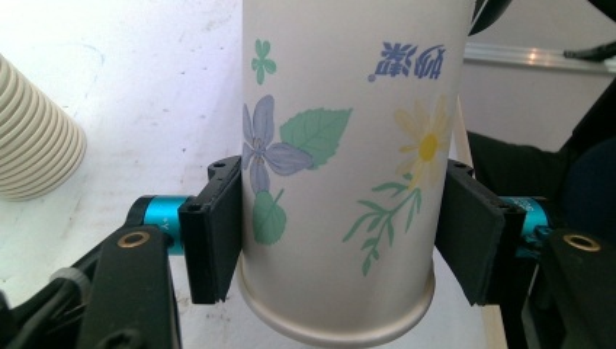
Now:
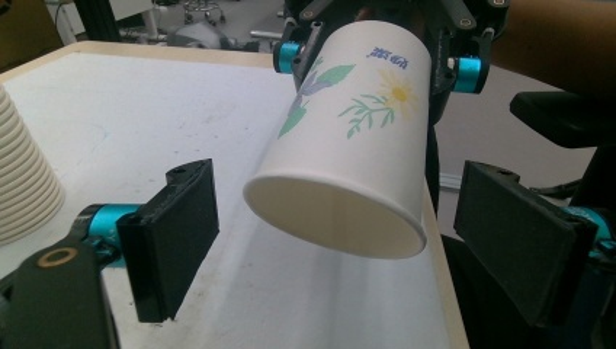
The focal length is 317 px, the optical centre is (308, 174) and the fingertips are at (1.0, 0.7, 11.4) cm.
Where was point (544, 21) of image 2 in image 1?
out of view
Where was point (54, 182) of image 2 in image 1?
[71, 126]
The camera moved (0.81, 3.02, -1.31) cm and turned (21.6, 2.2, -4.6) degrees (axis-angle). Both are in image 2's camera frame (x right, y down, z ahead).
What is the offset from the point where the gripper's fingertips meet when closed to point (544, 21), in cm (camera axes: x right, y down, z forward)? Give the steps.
Same point in image 1: out of view, so can't triangulate
Depth by eye ≈ 25.5 cm
Right of the camera ≈ 19.2 cm
Down from the camera ≈ -12.5 cm
From the fingertips = (right, down, depth) - fingertips = (19.2, -12.5, 25.5) - (1.0, 0.7, 11.4) = (18.2, -13.2, 14.1) cm
Between the fingers? no
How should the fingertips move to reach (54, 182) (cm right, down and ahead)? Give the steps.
Same point in image 1: (71, 126)
Lens distortion: small
With the camera's turn undone = (71, 126) rotated by (-21.6, -2.2, 4.6) degrees = (51, 227)
Disparity in y = 227 - 182 = 45 px
Pixels from centre = 227 - 174 = 53 px
Depth = (focal length × move down - pixels from centre × move ahead) / disparity = (317 × 3.02 - 53 × (-1.31)) / 45 = (957.34 - (-69.43)) / 45 = 1026.77 / 45 = 22.8 cm
Right of the camera ≈ -18.5 cm
Down from the camera ≈ 0.6 cm
From the fingertips = (right, down, depth) - fingertips = (-18.5, 0.6, 22.8) - (1.0, 0.7, 11.4) = (-19.5, -0.1, 11.4) cm
Between the fingers? no
